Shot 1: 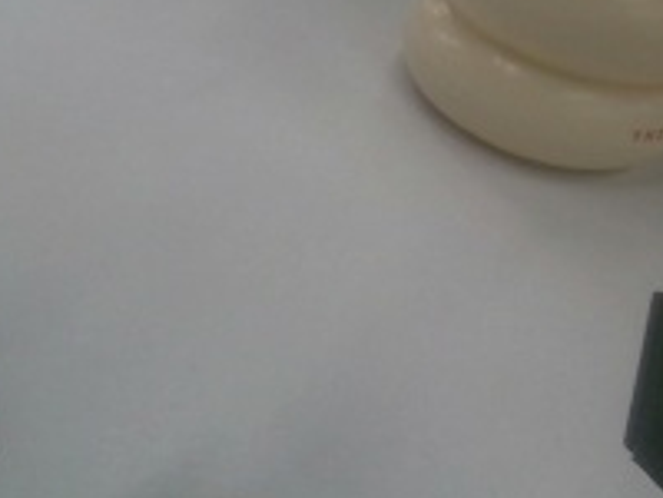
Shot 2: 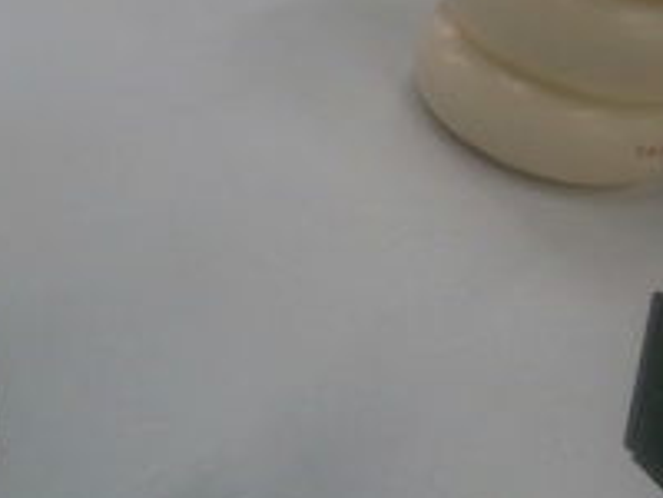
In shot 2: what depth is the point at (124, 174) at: 8.3 inches.
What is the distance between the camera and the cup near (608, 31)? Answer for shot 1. 8.1 inches.
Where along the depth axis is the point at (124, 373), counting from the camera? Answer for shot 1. 6.1 inches.
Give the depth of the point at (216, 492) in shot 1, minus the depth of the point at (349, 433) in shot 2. -1.0 inches.
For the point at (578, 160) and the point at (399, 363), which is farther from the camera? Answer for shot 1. The point at (578, 160).
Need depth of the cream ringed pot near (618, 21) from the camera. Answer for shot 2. 8.2 inches.
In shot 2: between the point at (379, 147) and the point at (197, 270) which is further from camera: The point at (379, 147).
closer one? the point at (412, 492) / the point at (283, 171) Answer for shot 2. The point at (412, 492).
